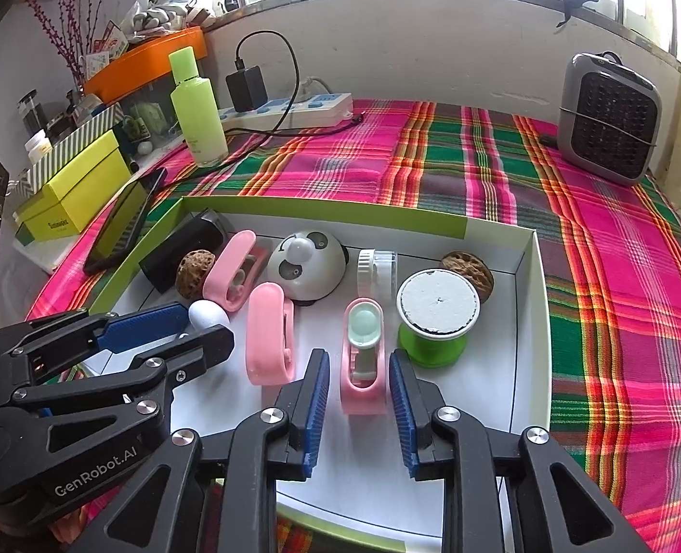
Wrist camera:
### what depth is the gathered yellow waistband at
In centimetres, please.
This photo doesn't show any gathered yellow waistband.

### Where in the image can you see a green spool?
(x=436, y=327)

